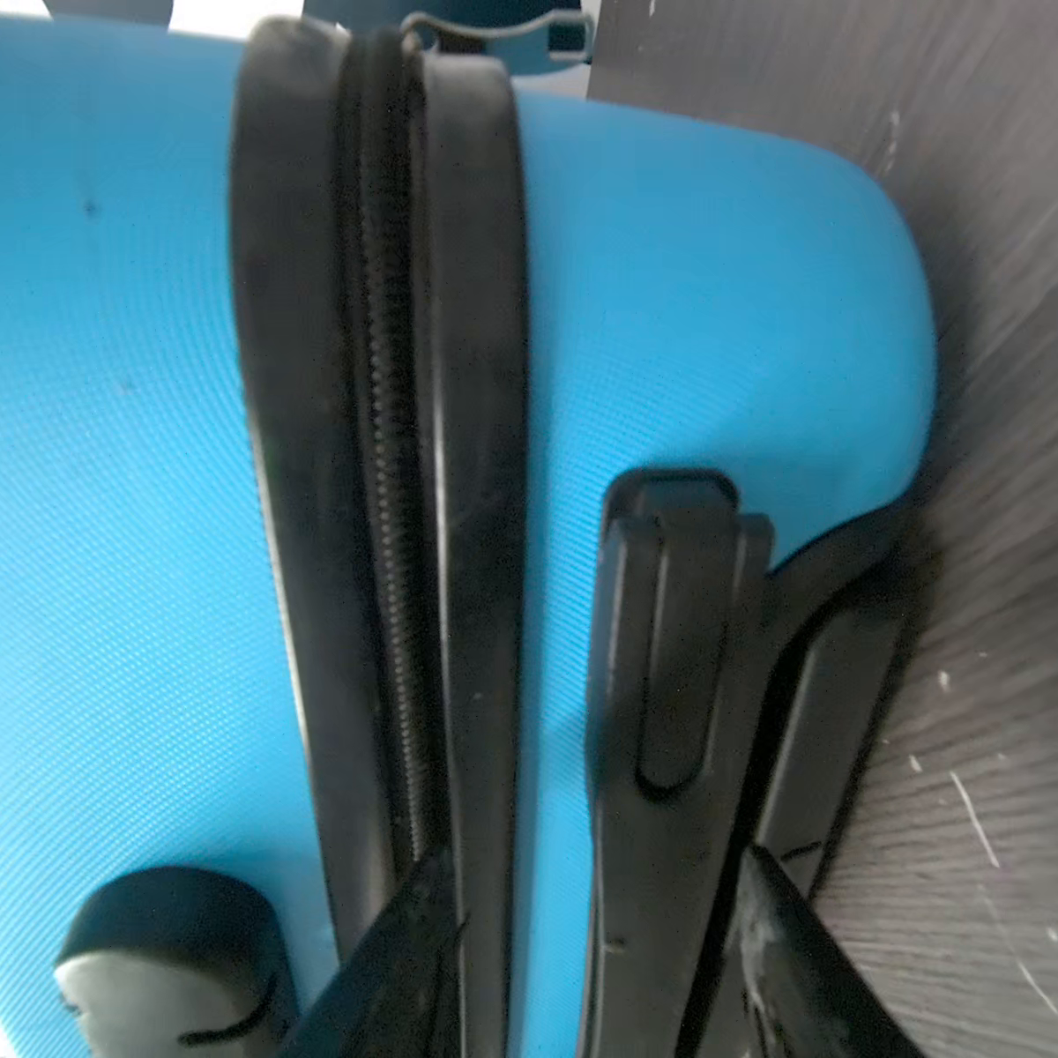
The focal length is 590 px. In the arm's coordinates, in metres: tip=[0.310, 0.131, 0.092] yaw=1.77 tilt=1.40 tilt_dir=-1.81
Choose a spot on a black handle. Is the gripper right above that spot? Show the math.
Black handle: pixel (668, 642)
Going straight down, the gripper lands at: (644, 864)
Offset right in the picture ~ 0.012 m
Offset up in the picture ~ 0.036 m
Picture right, in the arm's axes = (cos(yaw), sin(yaw)) = (cos(1.77), sin(1.77)) = (-0.198, 0.980)
Picture up, in the arm's axes = (-sin(yaw), cos(yaw)) = (-0.980, -0.198)
Move = offset right * picture right + offset up * picture up = 0.012 * (-0.198, 0.980) + 0.036 * (-0.980, -0.198) = (-0.038, 0.005) m
Target = tip + move = (0.310, 0.131) + (-0.038, 0.005) = (0.272, 0.136) m
Distance to move = sqrt((-0.038)**2 + 0.005**2) = 0.038 m
Lined up (within 0.02 m)? 0.038 >= 0.02, so no
